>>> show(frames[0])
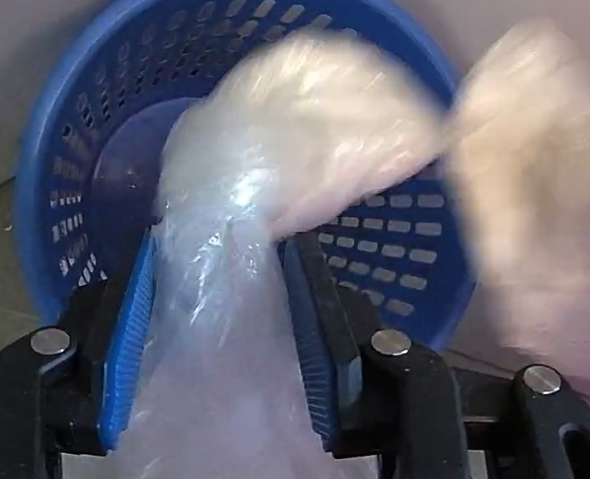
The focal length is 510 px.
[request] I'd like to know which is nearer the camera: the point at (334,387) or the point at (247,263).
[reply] The point at (334,387).
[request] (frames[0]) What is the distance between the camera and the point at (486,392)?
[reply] 0.078 meters.
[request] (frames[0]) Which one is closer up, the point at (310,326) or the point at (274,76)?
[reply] The point at (310,326).
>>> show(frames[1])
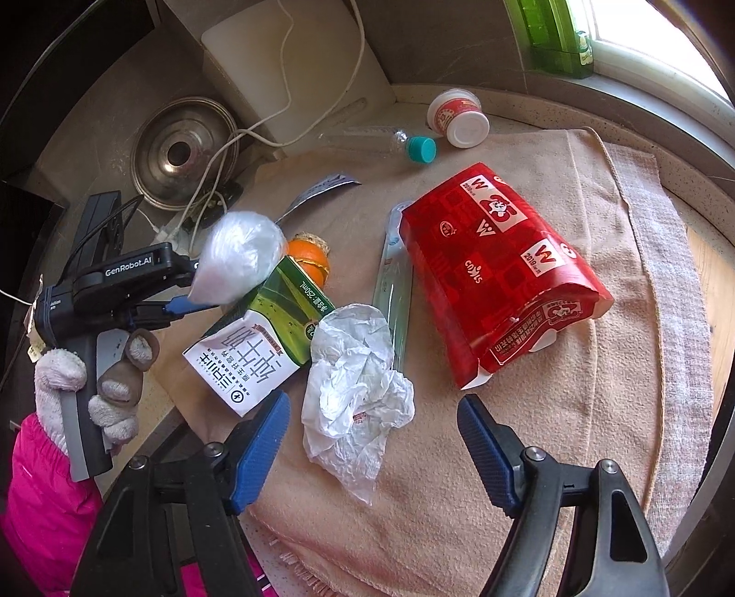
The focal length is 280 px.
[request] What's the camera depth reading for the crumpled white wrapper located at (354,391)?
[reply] 0.153 meters.
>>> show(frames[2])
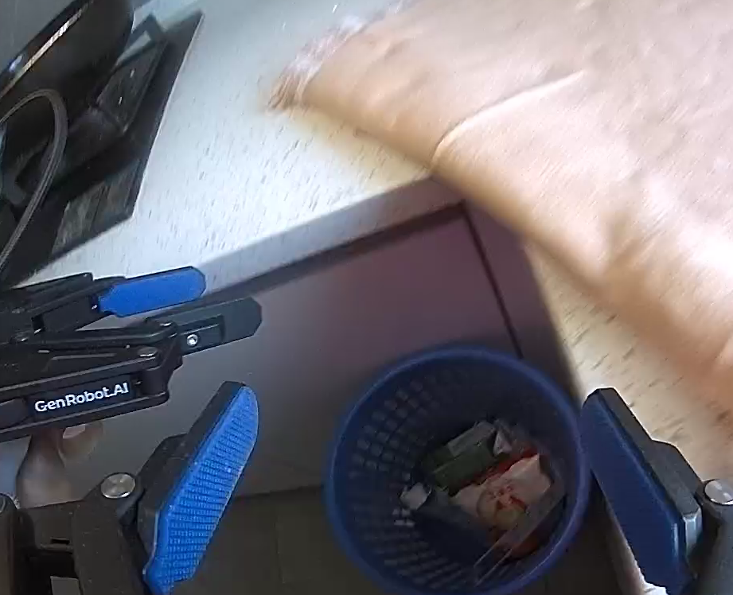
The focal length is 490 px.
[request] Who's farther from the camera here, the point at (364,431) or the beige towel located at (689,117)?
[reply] The point at (364,431).
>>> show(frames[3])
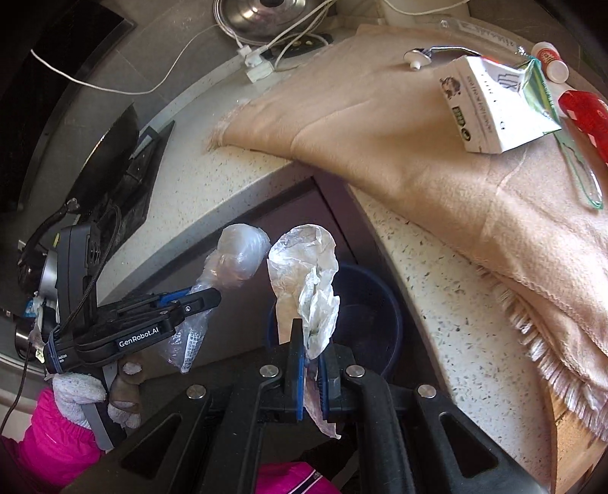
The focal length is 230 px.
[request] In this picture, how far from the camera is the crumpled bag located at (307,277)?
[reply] 0.123 meters.
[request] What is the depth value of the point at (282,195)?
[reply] 0.280 meters.
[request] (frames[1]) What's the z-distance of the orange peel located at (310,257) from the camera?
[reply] 0.230 meters.
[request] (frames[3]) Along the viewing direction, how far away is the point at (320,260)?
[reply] 0.132 meters.
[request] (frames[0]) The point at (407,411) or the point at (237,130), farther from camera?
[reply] The point at (237,130).
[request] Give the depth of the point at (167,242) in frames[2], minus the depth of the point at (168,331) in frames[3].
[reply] 0.192 meters.
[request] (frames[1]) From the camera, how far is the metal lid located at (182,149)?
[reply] 0.474 meters.
